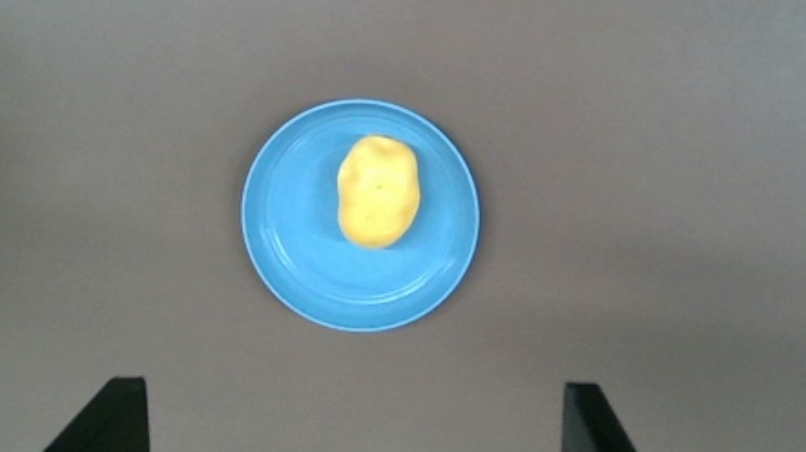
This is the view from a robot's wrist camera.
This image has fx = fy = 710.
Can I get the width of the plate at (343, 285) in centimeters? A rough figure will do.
roughly 20 cm
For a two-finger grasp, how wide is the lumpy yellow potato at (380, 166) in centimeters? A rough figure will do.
roughly 6 cm
